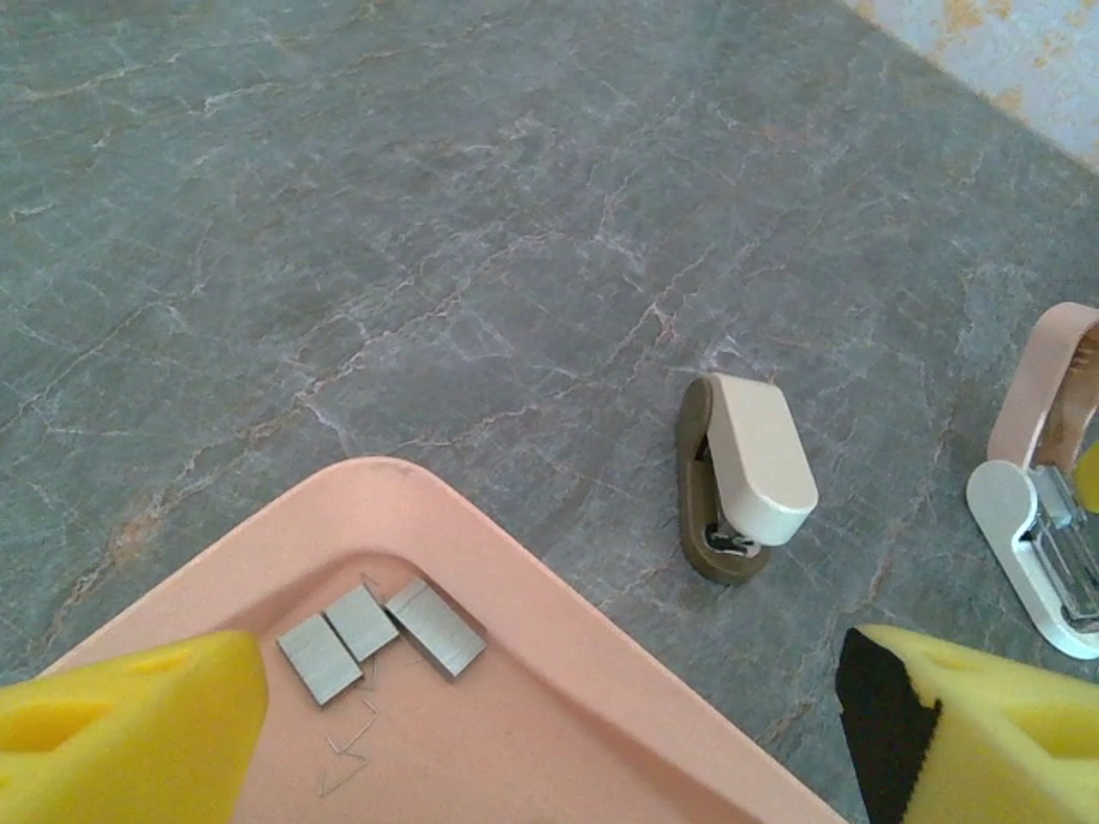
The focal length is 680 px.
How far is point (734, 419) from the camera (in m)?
0.20
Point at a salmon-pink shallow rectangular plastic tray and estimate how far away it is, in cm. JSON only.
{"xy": [567, 725], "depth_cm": 17.3}
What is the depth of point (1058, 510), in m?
0.23
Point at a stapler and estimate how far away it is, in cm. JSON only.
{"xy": [746, 479], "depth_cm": 18.3}
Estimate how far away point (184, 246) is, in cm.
24.6
